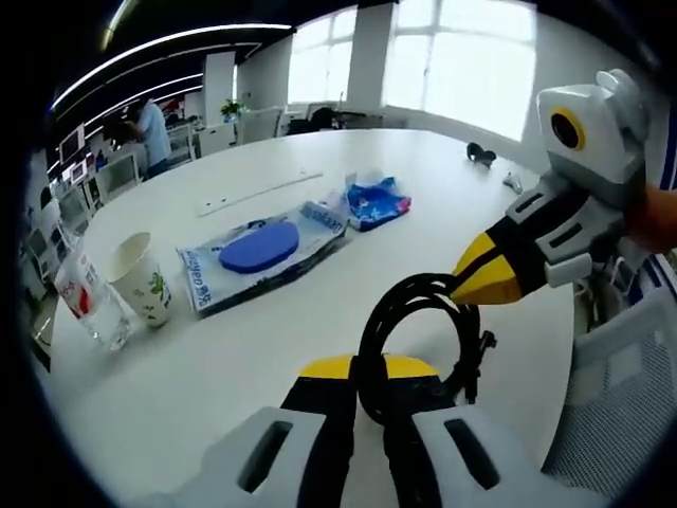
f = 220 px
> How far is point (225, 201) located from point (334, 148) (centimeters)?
47.1 cm or so.
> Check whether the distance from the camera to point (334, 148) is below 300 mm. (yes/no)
No
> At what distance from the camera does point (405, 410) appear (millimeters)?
61 mm.
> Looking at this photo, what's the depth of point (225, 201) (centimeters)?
Somewhere near 37.0 cm.
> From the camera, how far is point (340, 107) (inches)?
Roughly 98.1 in.
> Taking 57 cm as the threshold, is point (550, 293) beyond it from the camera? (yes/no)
No
